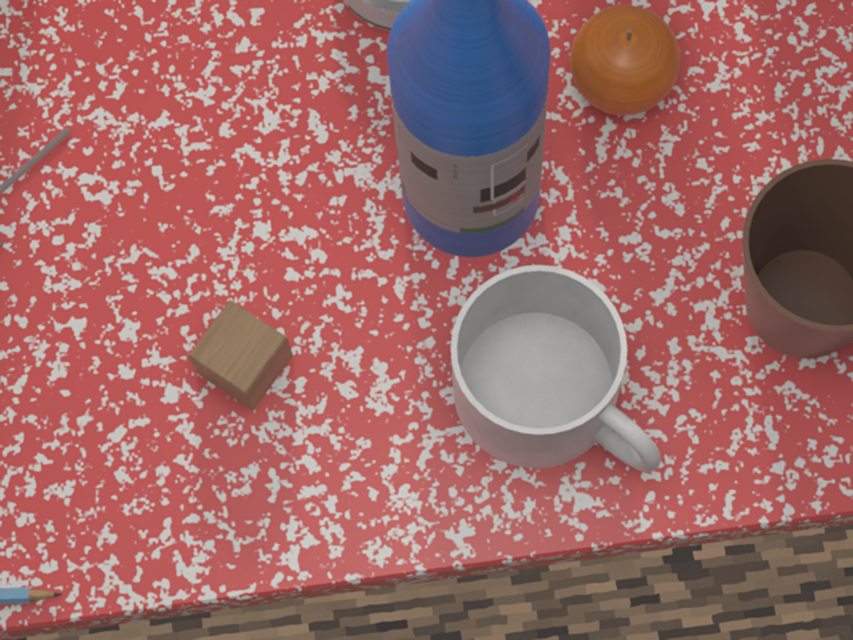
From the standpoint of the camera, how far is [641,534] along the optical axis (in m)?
1.044

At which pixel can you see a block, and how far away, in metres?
[241,355], 1.040 metres

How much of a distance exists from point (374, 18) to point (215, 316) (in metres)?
0.191

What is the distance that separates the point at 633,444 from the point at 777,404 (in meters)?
0.110

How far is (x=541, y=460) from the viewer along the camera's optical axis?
3.406 feet

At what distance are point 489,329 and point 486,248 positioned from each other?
44 millimetres

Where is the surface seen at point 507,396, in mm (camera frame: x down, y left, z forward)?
(41, -43, 1064)

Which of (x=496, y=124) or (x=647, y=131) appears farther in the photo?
(x=647, y=131)

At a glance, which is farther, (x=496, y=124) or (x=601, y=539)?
(x=601, y=539)

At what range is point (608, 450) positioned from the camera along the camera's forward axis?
1.038 meters

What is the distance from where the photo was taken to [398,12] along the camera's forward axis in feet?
3.614

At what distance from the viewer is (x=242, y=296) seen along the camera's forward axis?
42.84 inches

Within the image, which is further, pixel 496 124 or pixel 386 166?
pixel 386 166

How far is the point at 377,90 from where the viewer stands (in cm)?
112.1

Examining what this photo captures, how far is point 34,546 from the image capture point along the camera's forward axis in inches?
41.39

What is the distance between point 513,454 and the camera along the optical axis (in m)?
1.034

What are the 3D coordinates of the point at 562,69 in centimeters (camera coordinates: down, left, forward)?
(-14.1, -7.7, 112.2)

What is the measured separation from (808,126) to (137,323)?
1.267 ft
